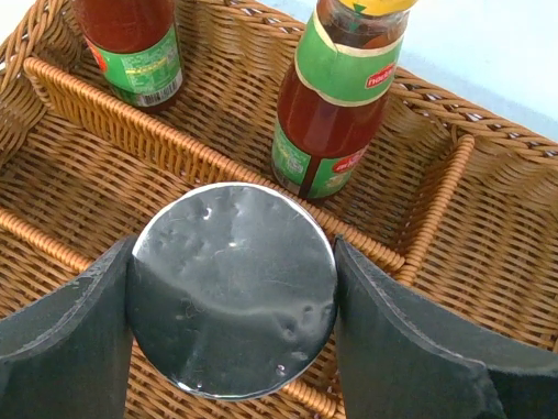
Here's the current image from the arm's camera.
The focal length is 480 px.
<question>What depth does the camera see point (145, 178) at?</question>
<answer>310 mm</answer>
<question>In terms of depth, which comes first from the camera: point (413, 219) or point (226, 62)?</question>
<answer>point (413, 219)</answer>
<question>closer one? point (549, 7) / point (176, 235)</question>
<answer>point (176, 235)</answer>
